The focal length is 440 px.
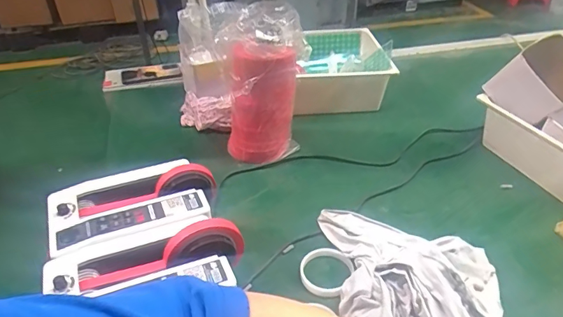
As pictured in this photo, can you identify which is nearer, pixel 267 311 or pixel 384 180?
pixel 267 311

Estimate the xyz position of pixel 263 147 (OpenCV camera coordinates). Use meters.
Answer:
(-0.038, -0.022, 0.913)

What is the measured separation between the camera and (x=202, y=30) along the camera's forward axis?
1.15m

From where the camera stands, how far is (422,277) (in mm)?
595

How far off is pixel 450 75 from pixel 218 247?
2.792 feet

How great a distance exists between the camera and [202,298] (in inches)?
10.77

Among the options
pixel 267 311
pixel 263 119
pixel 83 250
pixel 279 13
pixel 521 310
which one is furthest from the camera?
pixel 263 119

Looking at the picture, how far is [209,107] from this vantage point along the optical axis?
1.03m

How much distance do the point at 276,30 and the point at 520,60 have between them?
1.552 feet

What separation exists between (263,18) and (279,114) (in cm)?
18.1

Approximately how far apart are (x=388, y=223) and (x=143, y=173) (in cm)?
43.6

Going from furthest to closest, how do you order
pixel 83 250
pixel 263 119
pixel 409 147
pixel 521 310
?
pixel 409 147
pixel 263 119
pixel 521 310
pixel 83 250

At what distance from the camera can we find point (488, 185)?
86.4 cm

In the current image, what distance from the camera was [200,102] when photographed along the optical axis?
1.03 meters

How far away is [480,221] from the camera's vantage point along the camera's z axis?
0.80m

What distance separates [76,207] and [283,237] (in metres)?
0.33

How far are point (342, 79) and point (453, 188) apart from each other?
368 millimetres

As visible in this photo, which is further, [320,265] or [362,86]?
[362,86]

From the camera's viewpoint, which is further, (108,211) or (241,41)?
(241,41)

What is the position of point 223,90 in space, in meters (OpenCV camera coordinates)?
(-0.132, -0.157, 1.003)

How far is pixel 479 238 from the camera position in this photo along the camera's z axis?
766 millimetres

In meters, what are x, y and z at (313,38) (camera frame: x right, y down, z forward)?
(0.087, -0.332, 1.215)

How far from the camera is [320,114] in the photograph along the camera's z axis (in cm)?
108.0
